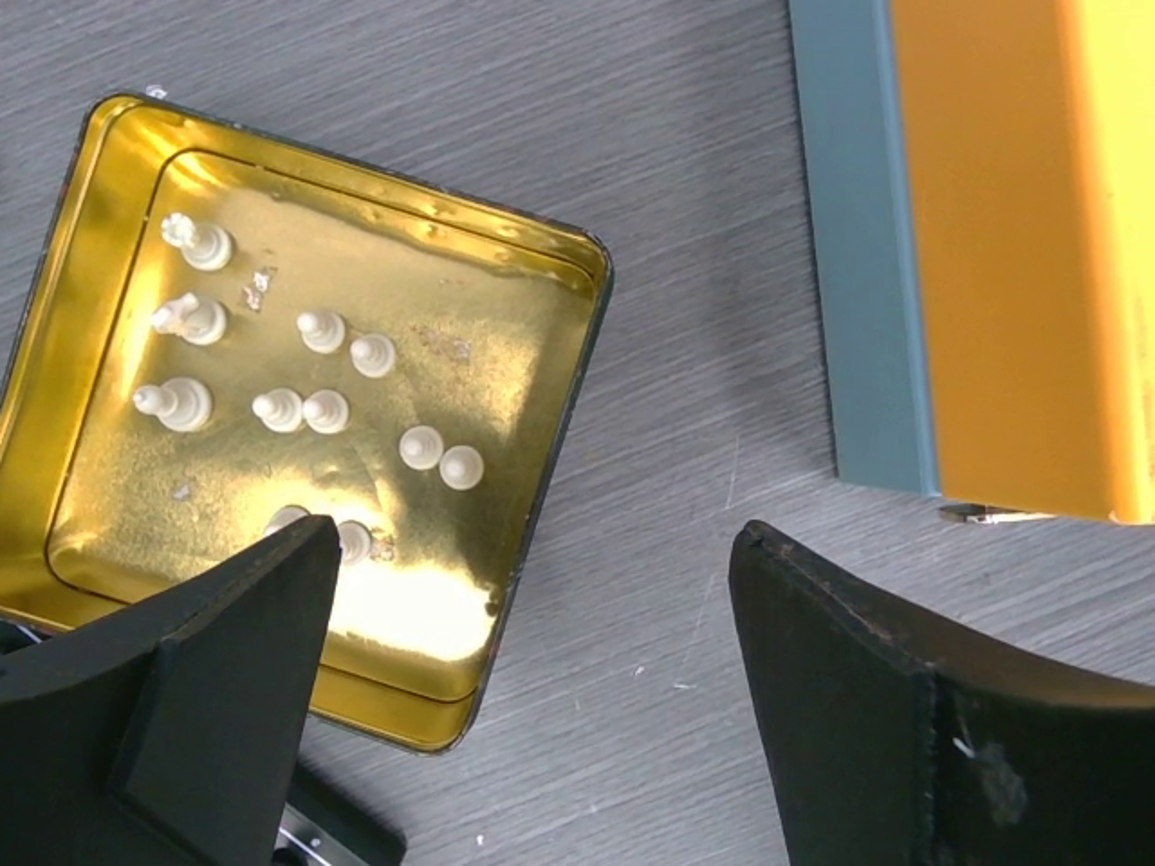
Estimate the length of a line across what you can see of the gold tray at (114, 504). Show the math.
Actual size: about 17.5 cm
Edge pixels: (18, 338), (538, 503)
Size in the image = sqrt((538 - 18)^2 + (503 - 338)^2) = 546 px
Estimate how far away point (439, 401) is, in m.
0.287
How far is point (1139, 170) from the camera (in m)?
0.144
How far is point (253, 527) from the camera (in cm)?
28.7
